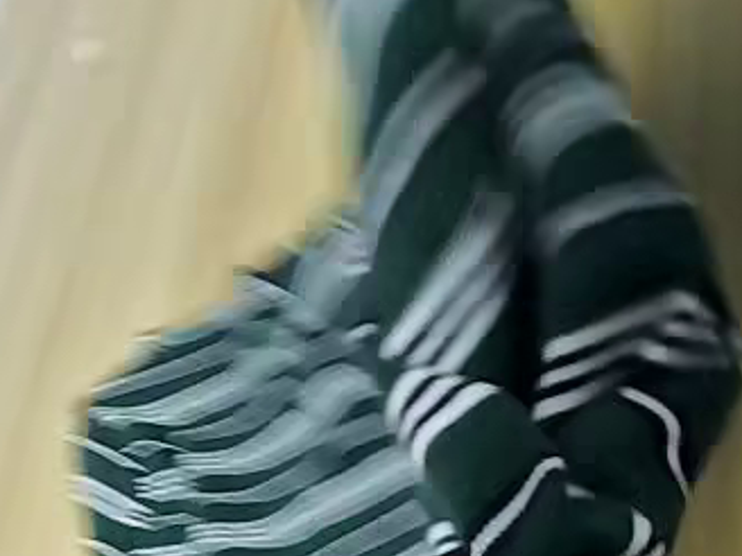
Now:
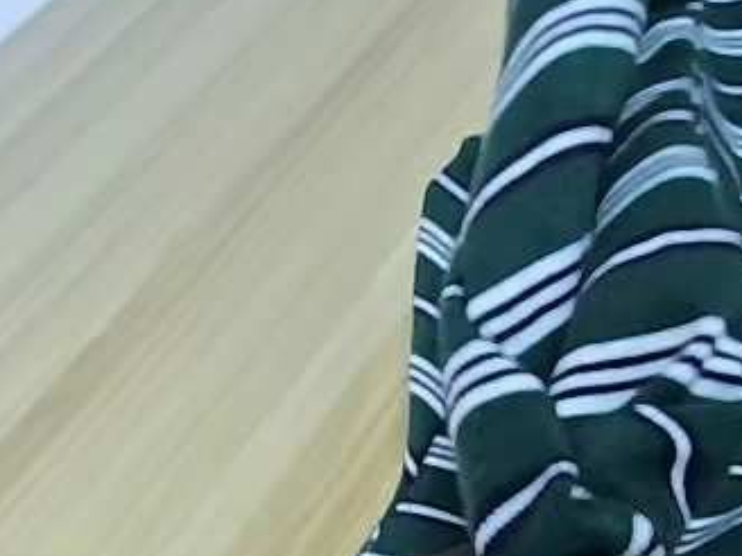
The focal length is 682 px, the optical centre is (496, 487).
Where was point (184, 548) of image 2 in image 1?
out of view
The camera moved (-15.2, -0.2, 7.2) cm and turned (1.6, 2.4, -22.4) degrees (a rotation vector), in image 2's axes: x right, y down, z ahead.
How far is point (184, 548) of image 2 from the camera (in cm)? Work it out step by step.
Match in image 1: out of view, so can't triangulate
Estimated depth ≈ 22.3 cm
